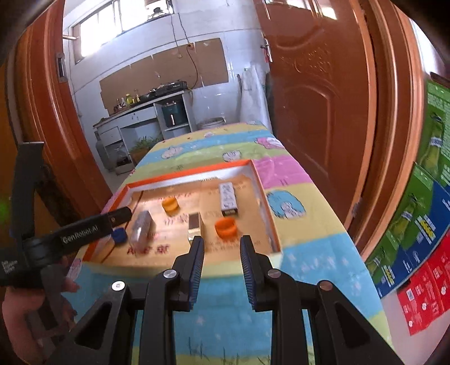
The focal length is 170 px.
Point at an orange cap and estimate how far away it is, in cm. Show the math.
Location: (225, 227)
Edge pixels: (216, 233), (237, 226)
Apparent size = √((237 - 216)² + (233 - 226)²) = 22 px
True size ≈ 2.9 cm
Depth = focal length × true size / apparent size = 170 × 2.9 / 22 = 22.4 cm
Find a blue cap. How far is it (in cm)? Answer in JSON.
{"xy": [119, 234], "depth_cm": 25.6}
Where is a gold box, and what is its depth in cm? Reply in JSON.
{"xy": [194, 222], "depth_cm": 24.0}
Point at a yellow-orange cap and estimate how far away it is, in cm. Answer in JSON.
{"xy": [169, 204], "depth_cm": 30.6}
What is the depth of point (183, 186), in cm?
37.0
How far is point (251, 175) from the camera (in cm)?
33.7
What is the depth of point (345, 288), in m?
0.138
